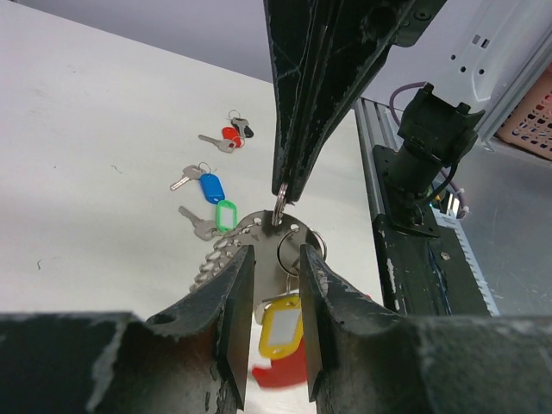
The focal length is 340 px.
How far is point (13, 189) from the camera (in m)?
0.31
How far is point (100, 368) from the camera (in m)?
0.03
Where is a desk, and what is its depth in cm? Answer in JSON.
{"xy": [87, 129], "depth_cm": 40.6}
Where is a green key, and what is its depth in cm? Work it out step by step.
Location: (226, 213)
Opposite edges: (215, 217), (237, 214)
Span in the image = √((237 - 215)² + (217 - 214)²) = 22 px
True span ≈ 2.4 cm
Depth = focal length × true span / span in the image = 340 × 2.4 / 22 = 37.1 cm
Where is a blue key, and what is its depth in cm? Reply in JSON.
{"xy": [211, 189], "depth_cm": 38.1}
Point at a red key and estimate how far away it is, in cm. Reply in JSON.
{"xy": [230, 134], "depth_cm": 47.6}
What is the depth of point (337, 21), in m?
0.09
